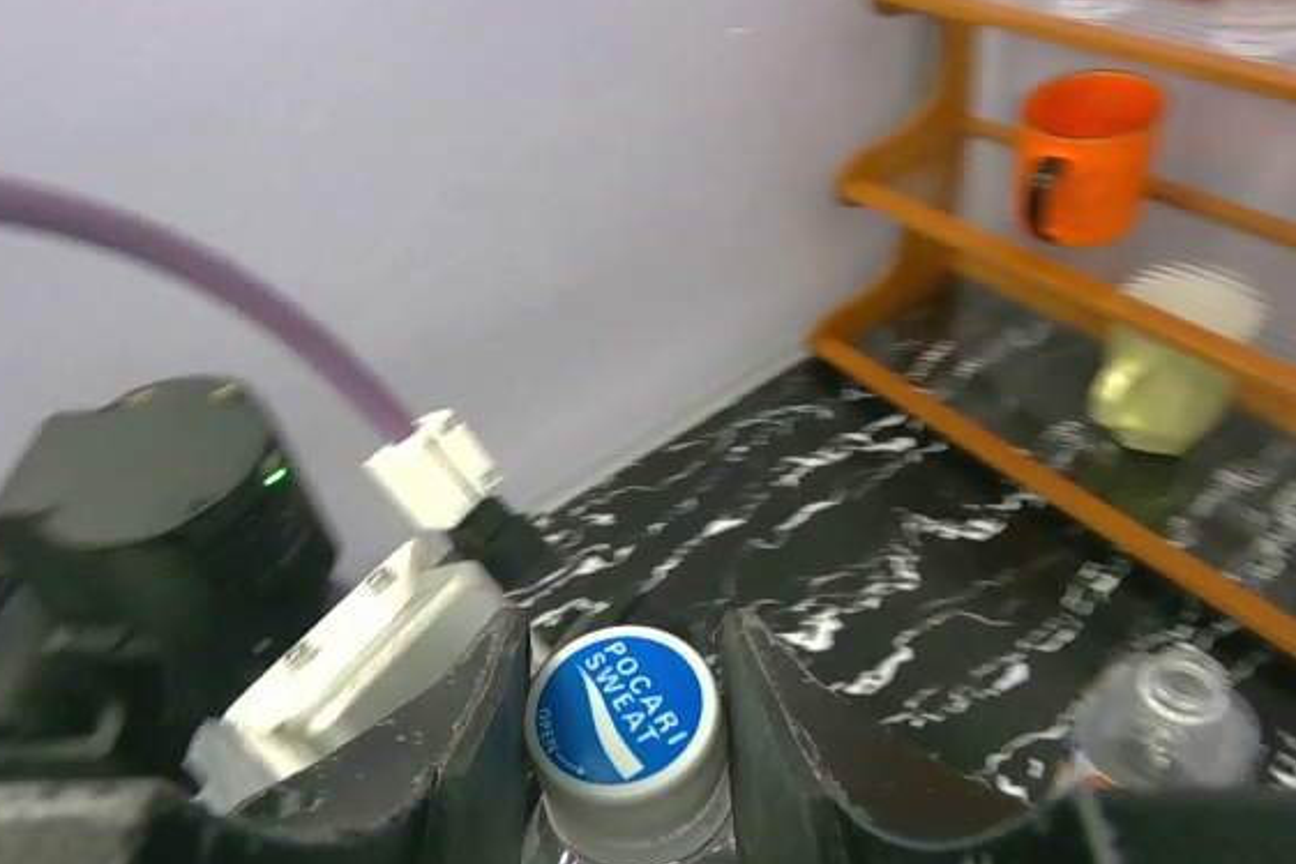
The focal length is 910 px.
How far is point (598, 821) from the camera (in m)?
0.123
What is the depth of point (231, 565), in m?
0.214
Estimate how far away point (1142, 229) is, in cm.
62.7
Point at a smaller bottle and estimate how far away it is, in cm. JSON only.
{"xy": [1163, 722], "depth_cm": 37.1}
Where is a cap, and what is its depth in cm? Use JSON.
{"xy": [623, 722], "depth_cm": 12.4}
